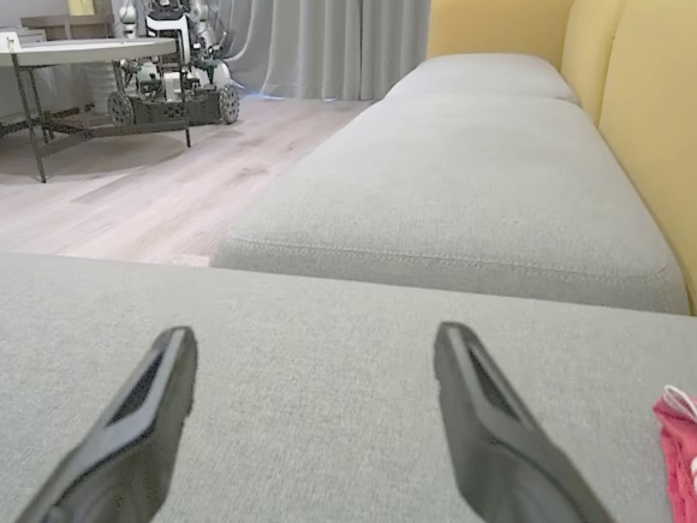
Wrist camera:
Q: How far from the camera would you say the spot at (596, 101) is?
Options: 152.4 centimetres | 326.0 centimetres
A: 152.4 centimetres
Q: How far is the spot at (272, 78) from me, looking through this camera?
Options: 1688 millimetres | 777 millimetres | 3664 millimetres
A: 3664 millimetres
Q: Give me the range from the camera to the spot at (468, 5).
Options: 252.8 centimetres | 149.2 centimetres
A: 252.8 centimetres
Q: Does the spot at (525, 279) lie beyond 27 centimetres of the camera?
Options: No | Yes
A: Yes
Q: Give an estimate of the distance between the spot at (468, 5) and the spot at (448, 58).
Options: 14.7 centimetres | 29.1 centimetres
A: 29.1 centimetres
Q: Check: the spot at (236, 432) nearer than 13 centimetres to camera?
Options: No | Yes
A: No
